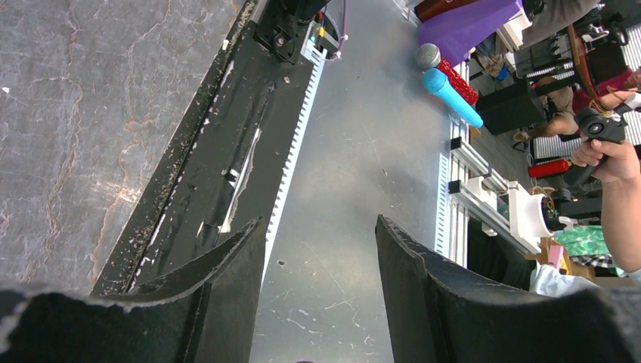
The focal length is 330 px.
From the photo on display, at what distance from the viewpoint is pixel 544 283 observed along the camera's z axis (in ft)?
3.003

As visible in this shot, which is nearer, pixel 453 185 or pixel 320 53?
pixel 320 53

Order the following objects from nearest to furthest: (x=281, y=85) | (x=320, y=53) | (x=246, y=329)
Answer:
(x=246, y=329) → (x=281, y=85) → (x=320, y=53)

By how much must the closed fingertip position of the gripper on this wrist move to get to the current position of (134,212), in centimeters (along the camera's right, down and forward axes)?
(-17.6, 0.9, 15.3)

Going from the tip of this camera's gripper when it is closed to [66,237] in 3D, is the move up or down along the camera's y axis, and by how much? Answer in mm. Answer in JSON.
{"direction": "down", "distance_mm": 26}

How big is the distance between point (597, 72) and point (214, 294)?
3.664m

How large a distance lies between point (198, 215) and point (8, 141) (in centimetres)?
15.8

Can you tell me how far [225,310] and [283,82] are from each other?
0.410 meters

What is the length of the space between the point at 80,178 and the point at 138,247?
0.077 m

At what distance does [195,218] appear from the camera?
337 mm

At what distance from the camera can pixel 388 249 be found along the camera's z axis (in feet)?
0.381

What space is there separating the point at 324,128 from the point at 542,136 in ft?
11.790

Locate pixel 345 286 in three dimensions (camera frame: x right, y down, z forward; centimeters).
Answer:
(2.7, 14.2, 44.9)

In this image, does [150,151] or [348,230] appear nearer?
[150,151]

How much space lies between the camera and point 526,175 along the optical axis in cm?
370.0

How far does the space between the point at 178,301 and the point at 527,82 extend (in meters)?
3.459

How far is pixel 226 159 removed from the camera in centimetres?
37.4

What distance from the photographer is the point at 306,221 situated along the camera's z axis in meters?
0.429

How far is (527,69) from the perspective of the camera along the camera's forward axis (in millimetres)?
3957

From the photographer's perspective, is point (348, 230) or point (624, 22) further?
point (624, 22)

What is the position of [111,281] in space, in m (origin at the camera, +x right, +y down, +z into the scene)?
(-0.185, 0.085, 0.280)

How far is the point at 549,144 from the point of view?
12.403 ft

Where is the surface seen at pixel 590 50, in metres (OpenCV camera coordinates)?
(2.351, -1.179, 2.879)

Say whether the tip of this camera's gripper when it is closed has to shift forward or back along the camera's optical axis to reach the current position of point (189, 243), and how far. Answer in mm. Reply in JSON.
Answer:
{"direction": "forward", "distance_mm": 179}

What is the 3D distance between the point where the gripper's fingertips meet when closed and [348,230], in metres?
0.333

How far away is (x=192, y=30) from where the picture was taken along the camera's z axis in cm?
38.1

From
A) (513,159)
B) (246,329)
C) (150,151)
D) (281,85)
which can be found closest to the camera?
(246,329)
